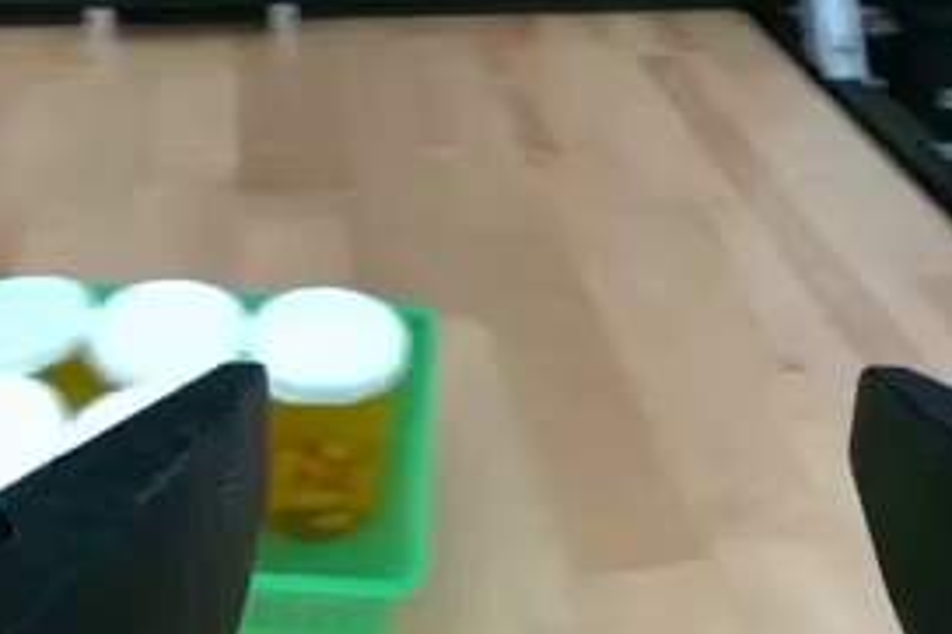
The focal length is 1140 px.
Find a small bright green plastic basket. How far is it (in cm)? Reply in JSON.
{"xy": [330, 590], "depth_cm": 26.9}
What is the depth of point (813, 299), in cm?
47.4
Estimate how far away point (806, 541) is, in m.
0.362
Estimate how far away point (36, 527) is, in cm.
7.1
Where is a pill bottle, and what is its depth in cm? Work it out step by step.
Position in the image: (330, 345)
Endpoints: (330, 288), (330, 537)
Span in the image = 537 - 288 = 249 px
True span ≈ 7.4 cm
Distance = focal length · true span / span in the image = 1140 · 7.4 / 249 = 33.9 cm
